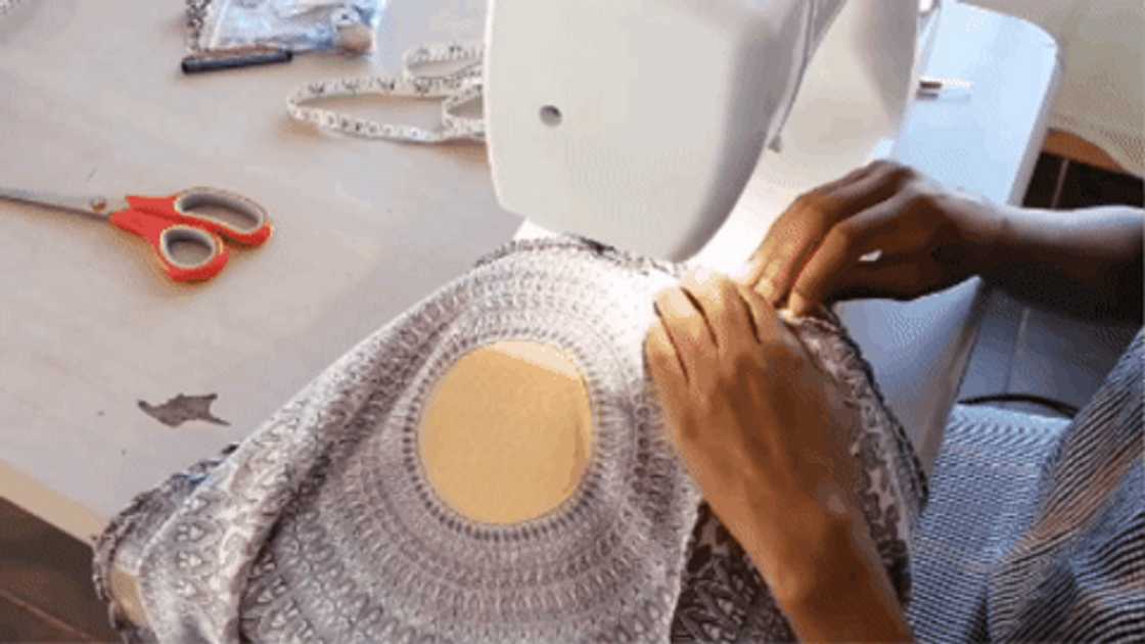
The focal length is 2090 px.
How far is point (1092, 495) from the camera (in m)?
1.538
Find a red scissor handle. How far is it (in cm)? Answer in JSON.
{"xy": [208, 220], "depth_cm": 161.4}
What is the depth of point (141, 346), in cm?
153.8
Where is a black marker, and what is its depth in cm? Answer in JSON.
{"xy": [235, 58], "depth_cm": 176.2}
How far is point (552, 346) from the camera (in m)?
1.455
